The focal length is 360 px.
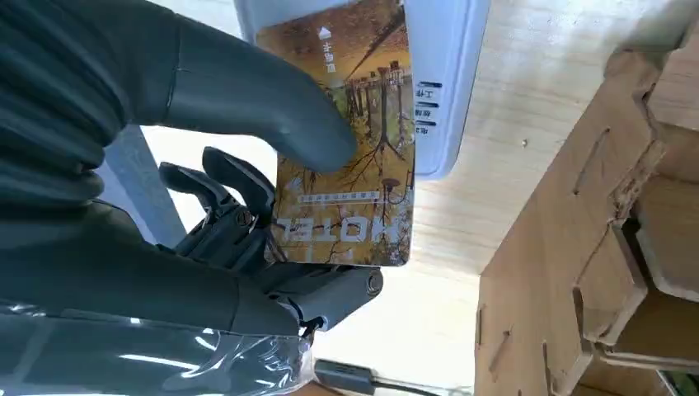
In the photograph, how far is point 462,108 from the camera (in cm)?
13.0

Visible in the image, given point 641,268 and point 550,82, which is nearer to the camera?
point 641,268

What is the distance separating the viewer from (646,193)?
0.122m

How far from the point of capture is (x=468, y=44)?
4.47 inches

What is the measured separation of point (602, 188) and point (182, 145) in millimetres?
236

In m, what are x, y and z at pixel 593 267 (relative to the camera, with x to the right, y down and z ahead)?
(0.082, 0.023, 0.119)

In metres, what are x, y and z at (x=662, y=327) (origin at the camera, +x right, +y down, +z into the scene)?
(0.100, 0.041, 0.113)

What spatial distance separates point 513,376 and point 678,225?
3.58 inches

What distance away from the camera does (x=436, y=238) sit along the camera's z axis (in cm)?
22.8

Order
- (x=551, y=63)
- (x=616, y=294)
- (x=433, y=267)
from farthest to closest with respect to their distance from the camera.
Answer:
(x=433, y=267) → (x=551, y=63) → (x=616, y=294)

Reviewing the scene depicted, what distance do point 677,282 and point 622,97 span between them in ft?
0.216

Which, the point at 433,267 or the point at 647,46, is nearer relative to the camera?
the point at 647,46

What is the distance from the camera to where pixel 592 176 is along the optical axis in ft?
0.430

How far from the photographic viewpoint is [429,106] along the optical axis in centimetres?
13.2

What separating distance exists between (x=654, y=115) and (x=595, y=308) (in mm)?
68

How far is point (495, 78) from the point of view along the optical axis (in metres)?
0.152

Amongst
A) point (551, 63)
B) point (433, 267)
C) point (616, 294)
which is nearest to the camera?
point (616, 294)

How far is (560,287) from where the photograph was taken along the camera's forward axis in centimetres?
13.6

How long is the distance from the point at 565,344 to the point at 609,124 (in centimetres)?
8.0

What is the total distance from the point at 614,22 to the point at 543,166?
6.7 centimetres

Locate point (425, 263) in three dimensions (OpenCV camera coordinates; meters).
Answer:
(0.052, 0.043, 0.246)

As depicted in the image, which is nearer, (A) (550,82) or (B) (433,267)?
(A) (550,82)

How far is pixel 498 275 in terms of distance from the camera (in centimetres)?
20.9
